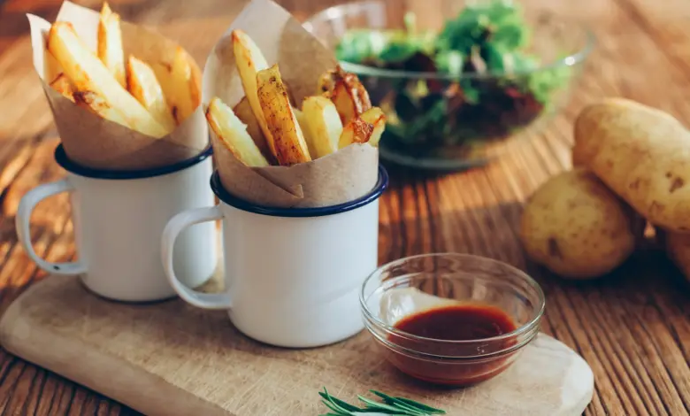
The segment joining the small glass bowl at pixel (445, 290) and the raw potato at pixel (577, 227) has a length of 8.7 centimetres.
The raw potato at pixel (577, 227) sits 71.7 centimetres from the camera.
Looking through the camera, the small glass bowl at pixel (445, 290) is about 68.7 centimetres away.
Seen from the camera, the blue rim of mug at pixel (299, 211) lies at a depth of 61.5 centimetres.
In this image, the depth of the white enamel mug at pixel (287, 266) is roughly 63.2 centimetres.
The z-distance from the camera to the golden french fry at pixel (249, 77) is 62.8 centimetres.
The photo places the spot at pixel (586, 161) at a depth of 74.3 centimetres.
